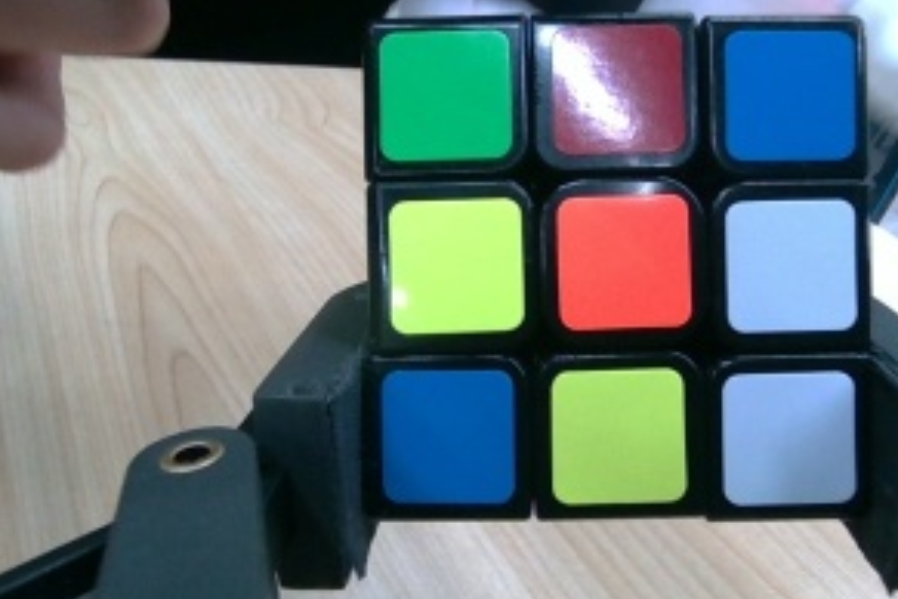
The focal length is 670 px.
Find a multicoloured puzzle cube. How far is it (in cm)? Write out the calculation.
Position in the image: (618, 368)
Opposite edges: (617, 16), (617, 514)
Size in pixels = 514 - 16 = 498 px
Physical size: about 5.7 cm
Distance from the camera = focal length * physical size / size in pixels = 670 * 5.7 / 498 = 7.7 cm
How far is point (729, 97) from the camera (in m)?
0.07
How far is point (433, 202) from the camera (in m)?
0.08
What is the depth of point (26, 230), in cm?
24.5
